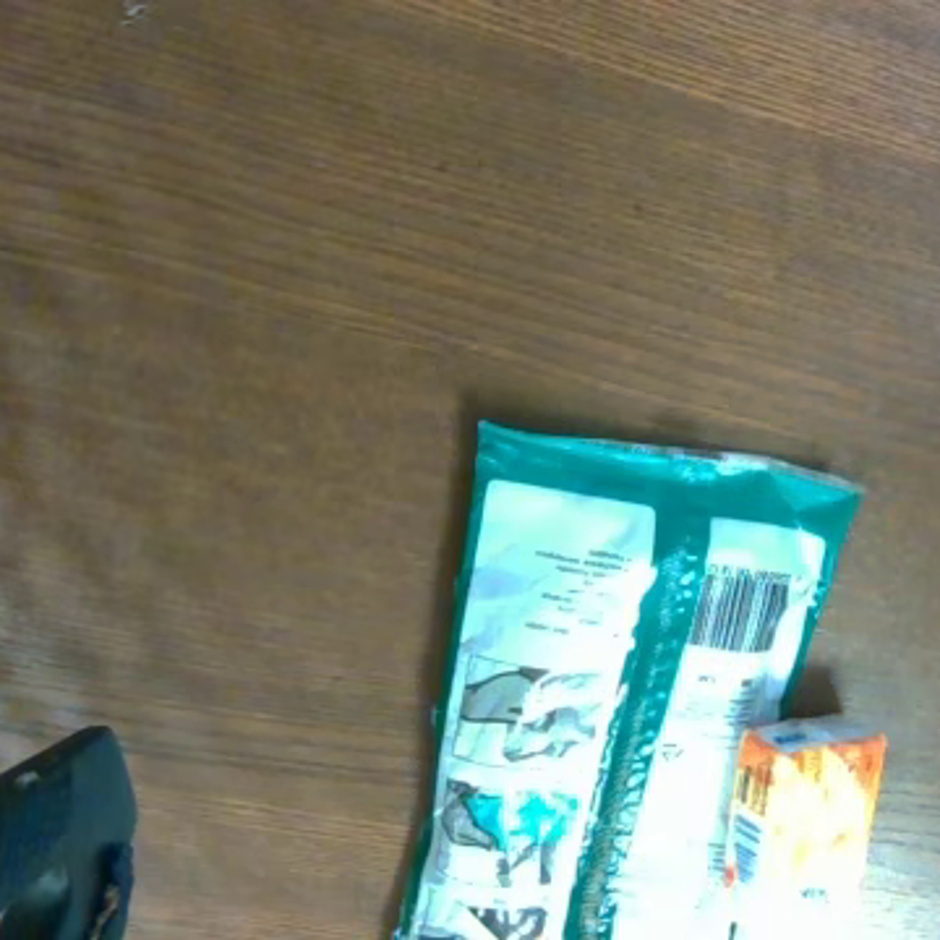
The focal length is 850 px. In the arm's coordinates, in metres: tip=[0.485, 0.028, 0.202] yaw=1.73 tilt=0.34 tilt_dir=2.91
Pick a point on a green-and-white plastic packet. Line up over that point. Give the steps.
Green-and-white plastic packet: at (651, 557)
Where the gripper would land: (485, 489)
Error right in the picture ≈ 0.057 m
Error up in the picture ≈ -0.024 m
Picture right, in the arm's axes = (cos(yaw), sin(yaw)) = (cos(1.73), sin(1.73)) = (-0.159, 0.987)
Picture up, in the arm's axes = (-sin(yaw), cos(yaw)) = (-0.987, -0.159)
Move = error right · picture right + error up · picture up = 0.057 · (-0.159, 0.987) + (-0.024) · (-0.987, -0.159) = (0.015, 0.060) m
New position = tip + move = (0.485, 0.028) + (0.015, 0.060) = (0.500, 0.088) m
Length of the move = √(0.015² + 0.060²) = 0.062 m
Lined up already (within 0.02 m)? 0.062 ≥ 0.02, so no
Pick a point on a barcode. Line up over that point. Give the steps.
Barcode: at (745, 596)
Where the gripper would land: (485, 489)
Error right in the picture ≈ 0.093 m
Error up in the picture ≈ -0.040 m
Picture right, in the arm's axes = (cos(yaw), sin(yaw)) = (cos(1.73), sin(1.73)) = (-0.159, 0.987)
Picture up, in the arm's axes = (-sin(yaw), cos(yaw)) = (-0.987, -0.159)
Move = error right · picture right + error up · picture up = 0.093 · (-0.159, 0.987) + (-0.040) · (-0.987, -0.159) = (0.025, 0.098) m
New position = tip + move = (0.485, 0.028) + (0.025, 0.098) = (0.510, 0.126) m
Length of the move = √(0.025² + 0.098²) = 0.101 m
Lined up already (within 0.02 m)? 0.101 ≥ 0.02, so no
